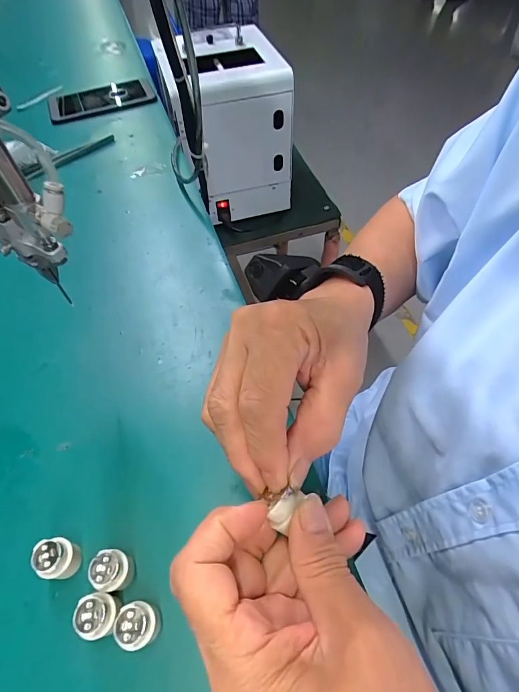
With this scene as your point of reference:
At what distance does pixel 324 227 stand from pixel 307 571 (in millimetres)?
801

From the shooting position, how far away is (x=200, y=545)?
0.510ft

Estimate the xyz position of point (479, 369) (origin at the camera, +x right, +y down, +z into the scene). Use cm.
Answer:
(12.8, 1.4, 22.4)

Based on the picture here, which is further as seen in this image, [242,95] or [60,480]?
[242,95]

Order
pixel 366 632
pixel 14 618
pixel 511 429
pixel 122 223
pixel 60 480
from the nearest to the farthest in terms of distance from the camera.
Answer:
pixel 366 632 < pixel 511 429 < pixel 14 618 < pixel 60 480 < pixel 122 223

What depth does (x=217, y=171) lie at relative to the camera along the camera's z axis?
84.4cm

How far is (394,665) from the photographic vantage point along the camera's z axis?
0.129 meters

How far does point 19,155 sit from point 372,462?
1.844ft

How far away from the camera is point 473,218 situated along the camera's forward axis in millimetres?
231

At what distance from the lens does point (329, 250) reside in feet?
2.977

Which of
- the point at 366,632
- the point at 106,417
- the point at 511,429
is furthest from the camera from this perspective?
the point at 106,417

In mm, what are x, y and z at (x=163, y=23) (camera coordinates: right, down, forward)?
(-65, -218, 260)

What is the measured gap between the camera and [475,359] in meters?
0.227

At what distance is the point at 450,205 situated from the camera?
0.242 m

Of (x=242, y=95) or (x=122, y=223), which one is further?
(x=242, y=95)

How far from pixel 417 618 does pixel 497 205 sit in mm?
298

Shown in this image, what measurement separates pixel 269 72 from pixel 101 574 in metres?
0.755

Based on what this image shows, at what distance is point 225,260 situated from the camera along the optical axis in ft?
1.293

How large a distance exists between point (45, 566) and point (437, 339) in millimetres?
273

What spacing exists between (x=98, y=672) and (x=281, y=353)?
0.678ft

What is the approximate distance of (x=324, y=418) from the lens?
0.180 m

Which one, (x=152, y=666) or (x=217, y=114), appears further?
(x=217, y=114)

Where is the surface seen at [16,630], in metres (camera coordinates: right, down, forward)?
(-0.141, 0.165, 0.223)
